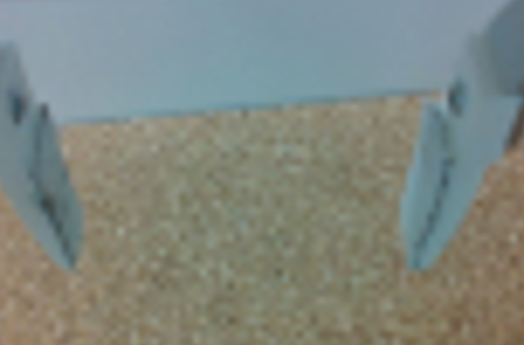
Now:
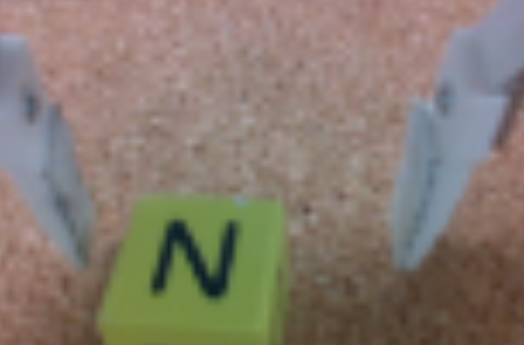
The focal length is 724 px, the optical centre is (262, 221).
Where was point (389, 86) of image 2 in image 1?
[385, 237]
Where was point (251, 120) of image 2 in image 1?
[294, 292]
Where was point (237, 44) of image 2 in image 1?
[255, 230]
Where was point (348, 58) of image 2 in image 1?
[344, 222]
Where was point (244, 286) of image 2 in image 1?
out of view
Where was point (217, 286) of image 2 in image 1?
out of view
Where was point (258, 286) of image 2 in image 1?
out of view
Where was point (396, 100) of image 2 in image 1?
[394, 247]
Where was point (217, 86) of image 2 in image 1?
[255, 270]
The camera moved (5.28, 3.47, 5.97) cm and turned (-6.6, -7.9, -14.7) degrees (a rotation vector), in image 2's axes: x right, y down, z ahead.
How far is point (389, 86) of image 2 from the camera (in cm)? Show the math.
Match in image 1: (385, 237)
Lens distortion: small
Without the rotation = (385, 237) rotated by (6.6, 7.9, 14.7) degrees = (492, 198)
Parallax in y = 198 − 86 = 112 px
Pixels from centre = 198 − 221 = -23 px
Depth = (focal length × move down − pixels from centre × move ahead) ÷ parallax = (724 × 3.47 − (-23) × 5.97) ÷ 112 = (2512.28 − (-137.31)) ÷ 112 = 2649.59 ÷ 112 = 23.7 cm
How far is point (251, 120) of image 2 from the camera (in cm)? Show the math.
Match in image 1: (294, 292)
Lens distortion: small
Without the rotation = (294, 292) rotated by (6.6, 7.9, 14.7) degrees = (385, 228)
Parallax in x = 385 − 251 = 134 px
Pixels from centre = 385 − 262 = 123 px
Depth = (focal length × move right − pixels from centre × move ahead) ÷ parallax = (724 × 5.28 − 123 × 5.97) ÷ 134 = (3822.72 − 734.31) ÷ 134 = 3088.41 ÷ 134 = 23.0 cm
